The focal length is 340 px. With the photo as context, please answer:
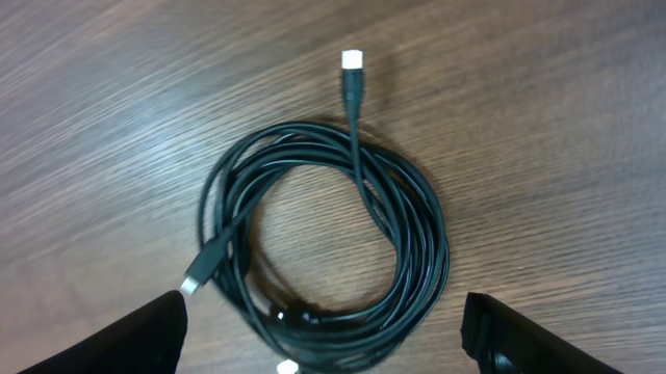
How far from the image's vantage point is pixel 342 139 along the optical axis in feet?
0.55

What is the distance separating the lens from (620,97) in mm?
143

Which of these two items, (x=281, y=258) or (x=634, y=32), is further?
(x=281, y=258)

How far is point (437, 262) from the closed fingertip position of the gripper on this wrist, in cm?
8.9

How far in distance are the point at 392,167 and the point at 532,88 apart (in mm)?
71

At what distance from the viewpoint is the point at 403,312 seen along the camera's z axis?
0.17 meters

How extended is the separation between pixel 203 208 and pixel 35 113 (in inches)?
5.11

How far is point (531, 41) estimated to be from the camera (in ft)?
0.48

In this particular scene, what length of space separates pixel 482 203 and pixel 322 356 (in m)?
0.12

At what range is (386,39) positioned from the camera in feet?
0.52

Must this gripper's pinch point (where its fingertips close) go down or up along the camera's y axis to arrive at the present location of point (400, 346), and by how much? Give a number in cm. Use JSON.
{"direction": "down", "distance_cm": 5.5}

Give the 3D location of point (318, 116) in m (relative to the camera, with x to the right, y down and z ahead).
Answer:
(-0.006, -0.036, 0.174)

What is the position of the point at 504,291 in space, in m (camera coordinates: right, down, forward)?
(0.088, 0.053, 0.170)

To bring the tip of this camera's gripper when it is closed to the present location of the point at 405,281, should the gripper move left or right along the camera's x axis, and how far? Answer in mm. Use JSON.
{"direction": "right", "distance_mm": 38}

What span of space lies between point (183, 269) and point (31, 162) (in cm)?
12.7

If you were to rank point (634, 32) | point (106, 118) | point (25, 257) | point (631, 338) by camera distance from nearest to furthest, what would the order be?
point (634, 32) < point (631, 338) < point (106, 118) < point (25, 257)

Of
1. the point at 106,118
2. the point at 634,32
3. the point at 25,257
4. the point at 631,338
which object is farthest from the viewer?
the point at 25,257

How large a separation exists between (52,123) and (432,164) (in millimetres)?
233

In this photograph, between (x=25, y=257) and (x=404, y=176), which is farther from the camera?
(x=25, y=257)

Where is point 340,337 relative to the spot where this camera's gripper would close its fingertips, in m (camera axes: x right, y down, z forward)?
(0.006, 0.047, 0.087)

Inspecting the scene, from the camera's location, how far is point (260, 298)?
7.96 inches

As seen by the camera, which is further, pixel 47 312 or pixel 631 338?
pixel 47 312

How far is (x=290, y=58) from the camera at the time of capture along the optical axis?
0.562 ft

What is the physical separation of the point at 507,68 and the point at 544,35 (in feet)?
0.06

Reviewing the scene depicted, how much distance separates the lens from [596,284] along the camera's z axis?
159mm

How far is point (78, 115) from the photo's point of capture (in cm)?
20.7

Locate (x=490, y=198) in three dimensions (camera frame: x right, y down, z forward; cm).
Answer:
(7.8, 0.6, 16.3)
